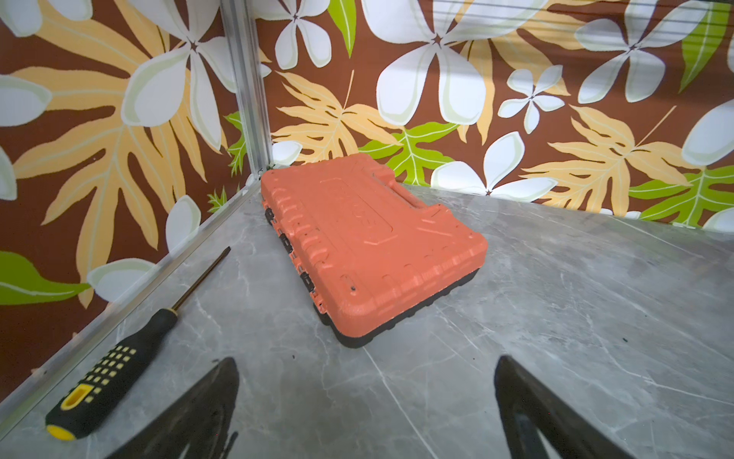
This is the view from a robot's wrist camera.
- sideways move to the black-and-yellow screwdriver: left: 0.188 m
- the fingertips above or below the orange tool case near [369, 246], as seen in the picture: below
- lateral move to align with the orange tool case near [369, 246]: right: 0.004 m
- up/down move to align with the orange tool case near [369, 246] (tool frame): down: 0.048 m
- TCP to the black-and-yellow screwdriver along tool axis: 0.066 m
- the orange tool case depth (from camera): 0.264 m
